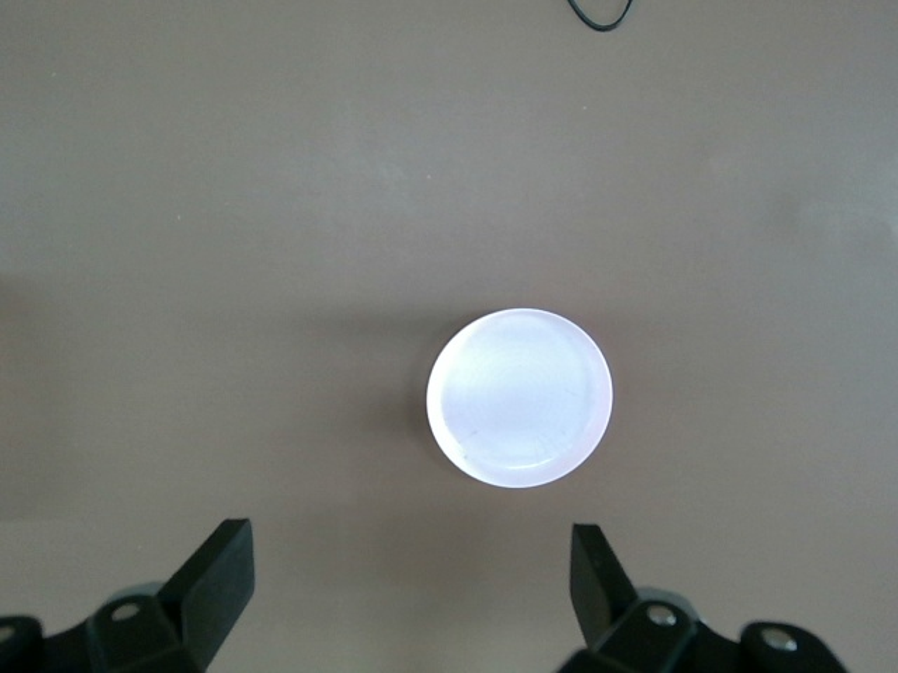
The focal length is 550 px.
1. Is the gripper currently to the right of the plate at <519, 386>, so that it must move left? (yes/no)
No.
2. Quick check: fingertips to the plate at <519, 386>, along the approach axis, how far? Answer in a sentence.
Along the gripper's pointing direction, the plate at <519, 386> lies ahead of the fingertips by 15.2 inches.
